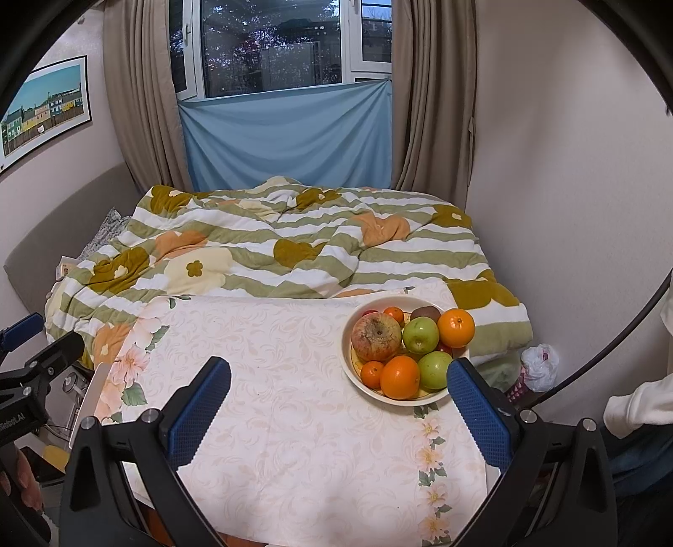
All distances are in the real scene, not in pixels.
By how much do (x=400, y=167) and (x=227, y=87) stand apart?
117.0cm

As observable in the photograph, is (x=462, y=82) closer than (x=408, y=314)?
No

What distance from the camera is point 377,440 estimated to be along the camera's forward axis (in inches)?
11.53

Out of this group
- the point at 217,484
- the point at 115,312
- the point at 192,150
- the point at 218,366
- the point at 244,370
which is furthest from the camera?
the point at 192,150

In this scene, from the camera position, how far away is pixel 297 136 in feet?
4.407

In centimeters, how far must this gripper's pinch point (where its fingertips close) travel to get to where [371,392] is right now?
21.0

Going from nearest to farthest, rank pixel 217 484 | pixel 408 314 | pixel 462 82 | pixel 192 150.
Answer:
pixel 217 484, pixel 408 314, pixel 462 82, pixel 192 150

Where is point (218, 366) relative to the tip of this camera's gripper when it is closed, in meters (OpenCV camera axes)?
(-0.051, -0.003, -0.032)

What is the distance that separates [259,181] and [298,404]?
60.31 inches

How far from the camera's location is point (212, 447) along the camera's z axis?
0.912ft

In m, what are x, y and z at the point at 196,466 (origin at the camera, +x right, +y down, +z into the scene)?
(-0.193, 0.245, 0.252)

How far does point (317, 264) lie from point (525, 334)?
60.8 centimetres

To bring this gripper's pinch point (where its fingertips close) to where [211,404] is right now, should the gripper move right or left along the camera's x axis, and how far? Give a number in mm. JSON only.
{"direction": "left", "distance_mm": 51}

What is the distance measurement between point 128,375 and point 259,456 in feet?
0.993

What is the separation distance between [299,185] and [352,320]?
111.7cm

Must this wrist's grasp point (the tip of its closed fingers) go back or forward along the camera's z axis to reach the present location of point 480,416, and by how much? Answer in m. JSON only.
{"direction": "back", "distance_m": 0.053}

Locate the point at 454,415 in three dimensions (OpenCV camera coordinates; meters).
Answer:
(0.164, 0.179, 0.305)

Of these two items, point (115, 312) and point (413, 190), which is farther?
point (413, 190)

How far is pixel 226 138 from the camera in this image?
131.6cm

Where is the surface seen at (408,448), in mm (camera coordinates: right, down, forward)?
(93, 208, 281)

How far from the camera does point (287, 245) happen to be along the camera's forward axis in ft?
2.817

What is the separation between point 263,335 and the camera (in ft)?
1.395

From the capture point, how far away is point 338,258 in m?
0.790

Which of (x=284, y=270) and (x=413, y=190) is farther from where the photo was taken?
(x=413, y=190)

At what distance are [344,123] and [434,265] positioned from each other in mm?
1033

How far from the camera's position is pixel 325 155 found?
1.421 metres

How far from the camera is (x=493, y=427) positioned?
0.217 ft
